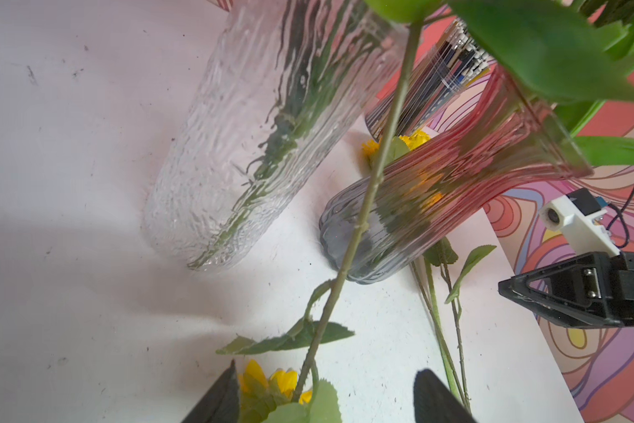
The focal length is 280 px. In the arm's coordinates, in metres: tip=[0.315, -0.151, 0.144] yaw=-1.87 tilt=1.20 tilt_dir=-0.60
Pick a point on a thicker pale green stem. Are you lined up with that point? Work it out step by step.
Thicker pale green stem: at (408, 61)
Spot straight below the gripper: (200, 410)
Gap right in the picture ~ -0.011 m (as if seen from straight overhead; perspective puts the point's pixel right of the landing spot)
Gap up in the picture ~ 0.090 m
Picture right, in the arm's axes = (cos(yaw), sin(yaw)) = (cos(-1.87), sin(-1.87)) = (-0.295, -0.956)
Picture up, in the arm's axes = (-sin(yaw), cos(yaw)) = (0.956, -0.295)
Move = gap right * picture right + gap up * picture up = -0.011 * (-0.295, -0.956) + 0.090 * (0.956, -0.295) = (0.089, -0.016) m
Target = tip + move = (0.315, -0.151) + (0.089, -0.016) = (0.404, -0.167) m
Distance to move = sqrt(0.089**2 + (-0.016)**2) = 0.090 m
Lined up (within 0.02 m)? 0.090 >= 0.02, so no
